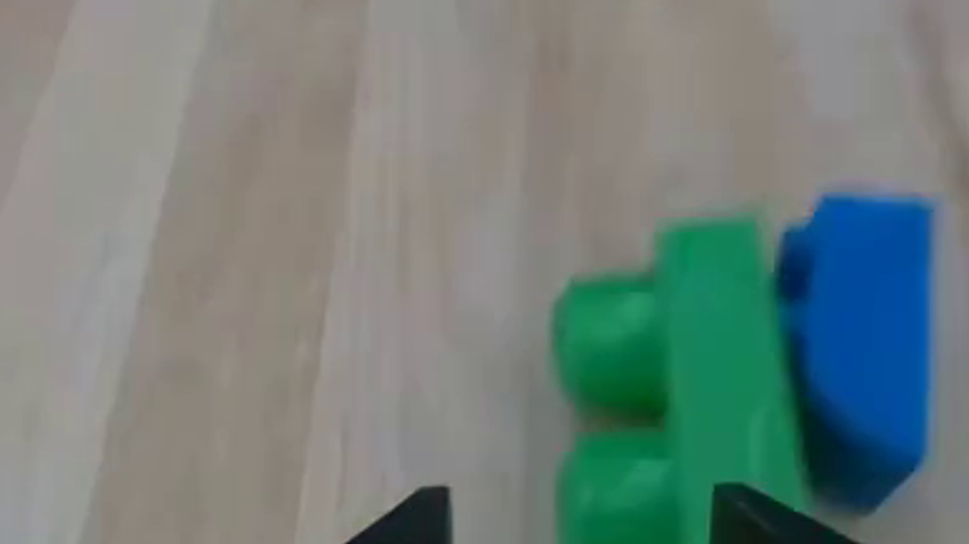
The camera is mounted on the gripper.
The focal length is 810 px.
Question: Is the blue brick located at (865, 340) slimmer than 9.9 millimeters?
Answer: no

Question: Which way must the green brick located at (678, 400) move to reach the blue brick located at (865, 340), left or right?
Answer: right

